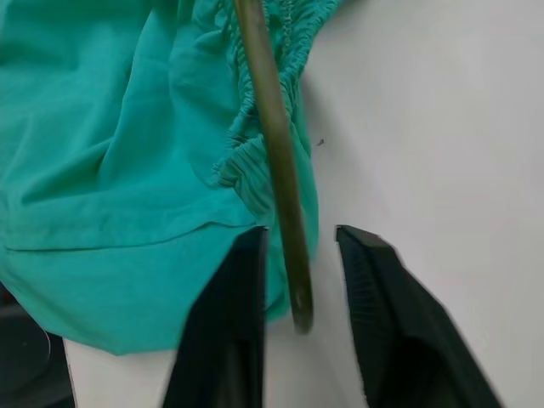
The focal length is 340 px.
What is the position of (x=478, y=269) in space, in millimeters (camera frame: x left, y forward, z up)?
(-118, 185, -37)

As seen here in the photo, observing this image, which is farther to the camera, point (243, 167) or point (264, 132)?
point (243, 167)

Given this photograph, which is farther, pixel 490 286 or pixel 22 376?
pixel 22 376

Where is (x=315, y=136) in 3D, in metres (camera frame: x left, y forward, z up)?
(-0.029, 0.201, 0.041)

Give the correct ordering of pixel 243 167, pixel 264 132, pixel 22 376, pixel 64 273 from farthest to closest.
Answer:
pixel 22 376
pixel 64 273
pixel 243 167
pixel 264 132

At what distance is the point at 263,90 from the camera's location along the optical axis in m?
0.077

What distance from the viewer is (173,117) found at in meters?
0.173

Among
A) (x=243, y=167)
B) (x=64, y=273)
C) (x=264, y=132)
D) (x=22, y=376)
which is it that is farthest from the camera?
(x=22, y=376)

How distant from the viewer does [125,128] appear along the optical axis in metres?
0.170

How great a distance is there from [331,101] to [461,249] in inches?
4.55

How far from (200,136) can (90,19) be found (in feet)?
0.367

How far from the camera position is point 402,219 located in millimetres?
191

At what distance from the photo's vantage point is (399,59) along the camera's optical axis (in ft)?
0.730

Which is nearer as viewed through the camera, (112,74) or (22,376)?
(112,74)

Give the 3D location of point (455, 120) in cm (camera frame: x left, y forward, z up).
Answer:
(-12.0, 21.3, 5.4)

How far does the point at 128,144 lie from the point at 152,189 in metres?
0.027

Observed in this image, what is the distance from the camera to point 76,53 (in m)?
0.196

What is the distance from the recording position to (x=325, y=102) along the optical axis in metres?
0.208

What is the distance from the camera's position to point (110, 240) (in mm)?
158

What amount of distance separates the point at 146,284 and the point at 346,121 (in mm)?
146

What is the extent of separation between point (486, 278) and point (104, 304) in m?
0.199

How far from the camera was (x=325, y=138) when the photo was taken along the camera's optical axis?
0.662 feet

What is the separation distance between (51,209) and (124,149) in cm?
4.4
